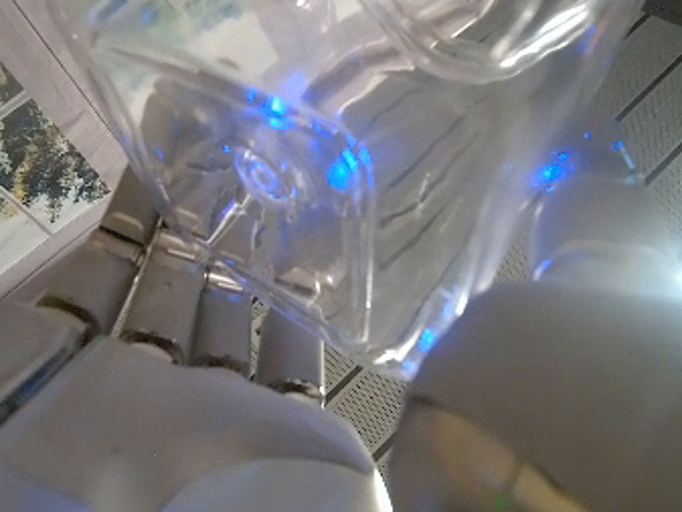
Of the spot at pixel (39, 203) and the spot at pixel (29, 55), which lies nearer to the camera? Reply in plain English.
The spot at pixel (29, 55), it seems.
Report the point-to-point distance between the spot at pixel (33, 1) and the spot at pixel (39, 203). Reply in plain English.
Roughly 0.269 meters in a straight line.
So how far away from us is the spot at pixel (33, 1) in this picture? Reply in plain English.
0.467 meters.
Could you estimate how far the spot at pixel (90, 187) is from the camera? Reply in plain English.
0.662 meters, roughly.
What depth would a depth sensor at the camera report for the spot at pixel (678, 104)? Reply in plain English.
Looks like 1.724 meters.
